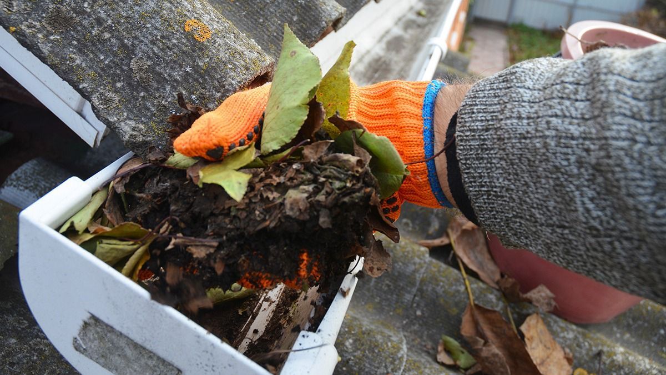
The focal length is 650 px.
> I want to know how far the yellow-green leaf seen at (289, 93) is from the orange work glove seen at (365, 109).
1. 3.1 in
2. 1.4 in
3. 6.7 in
1
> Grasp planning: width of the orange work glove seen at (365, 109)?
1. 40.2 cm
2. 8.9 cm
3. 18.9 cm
2
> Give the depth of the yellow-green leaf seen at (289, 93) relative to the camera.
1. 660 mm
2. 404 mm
2
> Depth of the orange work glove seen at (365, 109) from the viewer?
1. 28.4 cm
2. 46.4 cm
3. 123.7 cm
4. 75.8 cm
2
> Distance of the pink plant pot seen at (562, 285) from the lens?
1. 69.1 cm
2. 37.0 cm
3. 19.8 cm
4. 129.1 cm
1
